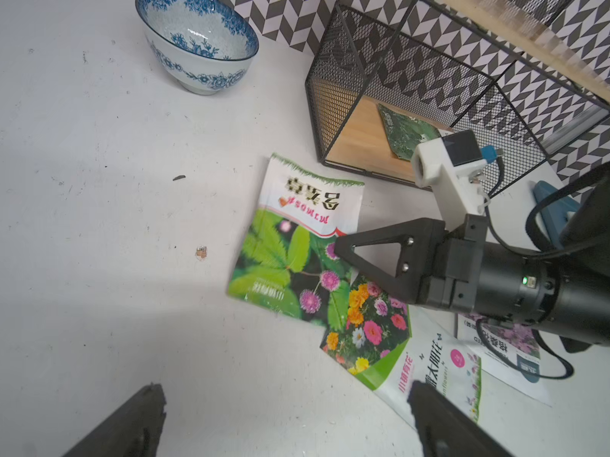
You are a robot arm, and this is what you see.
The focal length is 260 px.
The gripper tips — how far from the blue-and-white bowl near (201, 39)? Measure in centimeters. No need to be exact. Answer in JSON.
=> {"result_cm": 35}
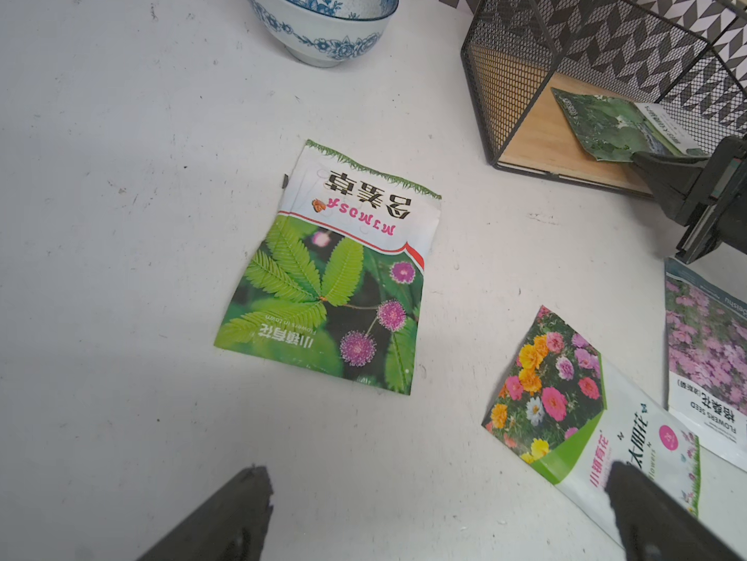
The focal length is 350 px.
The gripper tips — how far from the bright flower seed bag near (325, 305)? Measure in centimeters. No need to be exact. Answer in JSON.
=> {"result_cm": 13}
